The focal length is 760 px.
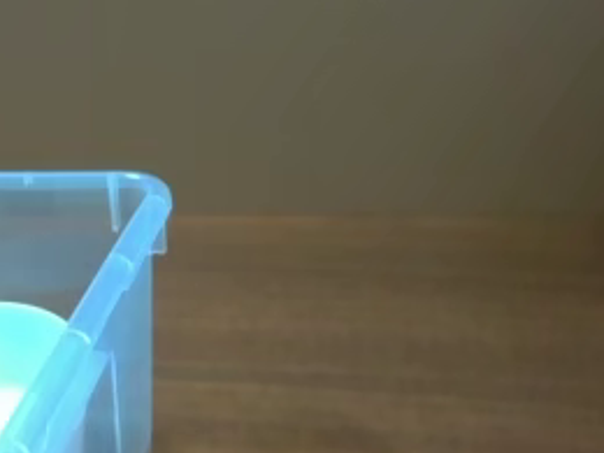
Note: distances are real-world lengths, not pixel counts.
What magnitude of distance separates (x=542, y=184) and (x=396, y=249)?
134 mm

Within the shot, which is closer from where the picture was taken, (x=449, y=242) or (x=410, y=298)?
(x=410, y=298)

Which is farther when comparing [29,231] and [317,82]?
[317,82]

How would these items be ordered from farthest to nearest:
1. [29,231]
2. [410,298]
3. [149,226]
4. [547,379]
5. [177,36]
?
[177,36] → [410,298] → [547,379] → [29,231] → [149,226]

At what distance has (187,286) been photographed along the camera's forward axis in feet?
1.71

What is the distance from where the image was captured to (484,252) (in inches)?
22.55

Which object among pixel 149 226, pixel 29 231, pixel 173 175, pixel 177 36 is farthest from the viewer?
pixel 173 175

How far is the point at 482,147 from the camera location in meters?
0.61

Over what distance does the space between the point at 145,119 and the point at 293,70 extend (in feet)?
0.40

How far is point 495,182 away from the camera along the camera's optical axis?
61.9cm

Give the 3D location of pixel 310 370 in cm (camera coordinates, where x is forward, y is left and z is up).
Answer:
(43.5, -0.3, -8.3)

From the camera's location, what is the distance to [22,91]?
0.58m

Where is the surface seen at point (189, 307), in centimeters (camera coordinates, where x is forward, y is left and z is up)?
(49.5, 7.6, -5.4)

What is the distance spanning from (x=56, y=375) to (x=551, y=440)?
26.9cm

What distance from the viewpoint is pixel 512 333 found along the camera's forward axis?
0.47m

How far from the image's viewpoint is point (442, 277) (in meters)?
0.54

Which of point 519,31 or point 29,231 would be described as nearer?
point 29,231

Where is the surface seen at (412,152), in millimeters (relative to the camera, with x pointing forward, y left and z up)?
(608, -83, 57)

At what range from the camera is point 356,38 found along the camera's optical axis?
0.57m

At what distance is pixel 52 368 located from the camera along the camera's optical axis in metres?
0.21

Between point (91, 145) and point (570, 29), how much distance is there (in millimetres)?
368

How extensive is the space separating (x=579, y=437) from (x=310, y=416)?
131 millimetres

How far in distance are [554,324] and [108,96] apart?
360 millimetres
